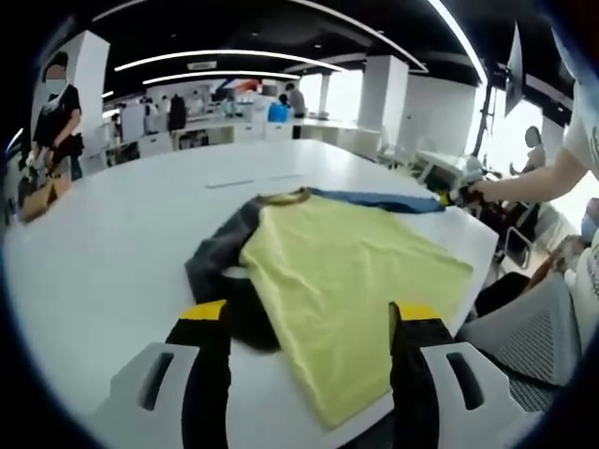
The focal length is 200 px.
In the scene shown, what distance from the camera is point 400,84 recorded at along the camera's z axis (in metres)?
3.176

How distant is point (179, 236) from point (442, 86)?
16.660ft

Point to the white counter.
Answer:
(122, 244)

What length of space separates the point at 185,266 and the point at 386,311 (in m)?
0.284

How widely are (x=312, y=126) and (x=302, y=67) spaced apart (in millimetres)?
4267

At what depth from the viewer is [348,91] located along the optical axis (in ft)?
15.082

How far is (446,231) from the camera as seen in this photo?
1.337ft

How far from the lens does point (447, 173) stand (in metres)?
2.027

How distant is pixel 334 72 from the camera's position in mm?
4731

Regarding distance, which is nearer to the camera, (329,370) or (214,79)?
(329,370)

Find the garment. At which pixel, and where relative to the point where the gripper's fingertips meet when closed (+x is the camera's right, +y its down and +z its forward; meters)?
(356,281), offset (0.070, 0.033, 0.139)

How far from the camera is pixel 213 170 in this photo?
59.9 centimetres

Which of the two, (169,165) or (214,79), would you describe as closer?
(169,165)

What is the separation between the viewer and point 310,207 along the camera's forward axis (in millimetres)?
425

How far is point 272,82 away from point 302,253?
22.643 ft

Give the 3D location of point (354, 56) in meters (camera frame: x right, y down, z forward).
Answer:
(1.119, -3.970, 3.483)

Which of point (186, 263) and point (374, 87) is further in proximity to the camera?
point (374, 87)

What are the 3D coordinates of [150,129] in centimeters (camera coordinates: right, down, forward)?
(-180.7, -104.7, 155.5)

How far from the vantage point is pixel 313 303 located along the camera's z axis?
224 millimetres
